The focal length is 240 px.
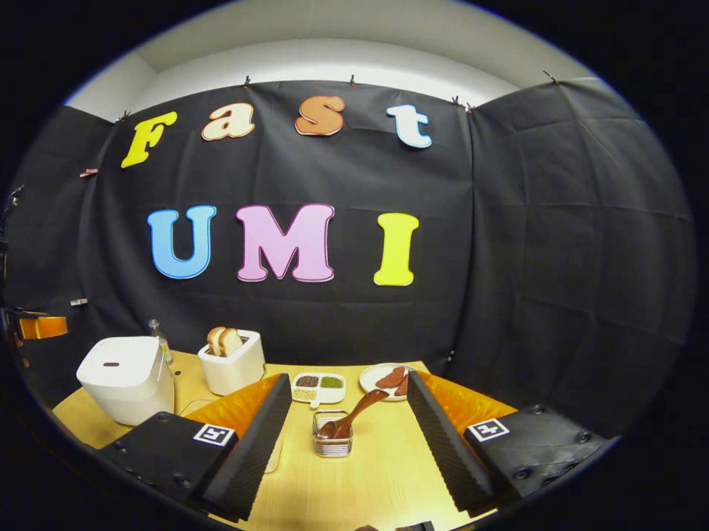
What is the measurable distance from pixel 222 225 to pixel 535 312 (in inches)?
46.70

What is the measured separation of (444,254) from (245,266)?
77.7cm

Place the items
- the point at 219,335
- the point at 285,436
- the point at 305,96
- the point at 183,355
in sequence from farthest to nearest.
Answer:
the point at 305,96, the point at 183,355, the point at 219,335, the point at 285,436

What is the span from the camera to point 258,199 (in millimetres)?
770

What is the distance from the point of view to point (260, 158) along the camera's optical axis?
0.752 meters

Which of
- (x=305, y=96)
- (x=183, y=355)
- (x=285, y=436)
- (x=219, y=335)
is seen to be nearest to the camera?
(x=285, y=436)

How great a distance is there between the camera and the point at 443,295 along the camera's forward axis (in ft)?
3.106

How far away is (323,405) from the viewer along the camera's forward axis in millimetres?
524

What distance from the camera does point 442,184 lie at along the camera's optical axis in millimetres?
923

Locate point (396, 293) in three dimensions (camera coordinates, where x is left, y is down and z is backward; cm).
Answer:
(-16.2, 12.1, -90.2)

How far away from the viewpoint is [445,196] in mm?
927

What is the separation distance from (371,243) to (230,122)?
0.830 m

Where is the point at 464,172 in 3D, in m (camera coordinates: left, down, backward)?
(-0.521, -0.500, -0.948)

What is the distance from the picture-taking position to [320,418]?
382mm

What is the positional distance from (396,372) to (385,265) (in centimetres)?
43.9

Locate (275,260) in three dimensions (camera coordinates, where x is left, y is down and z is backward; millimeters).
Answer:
(280, -20, -804)

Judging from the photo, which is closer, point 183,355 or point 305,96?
point 183,355

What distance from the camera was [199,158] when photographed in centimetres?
68.6

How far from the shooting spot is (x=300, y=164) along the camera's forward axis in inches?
31.21

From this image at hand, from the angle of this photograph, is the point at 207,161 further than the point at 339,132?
No

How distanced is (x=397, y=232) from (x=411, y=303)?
322mm

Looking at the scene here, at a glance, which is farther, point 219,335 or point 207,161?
point 207,161

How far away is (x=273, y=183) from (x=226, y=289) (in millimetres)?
473
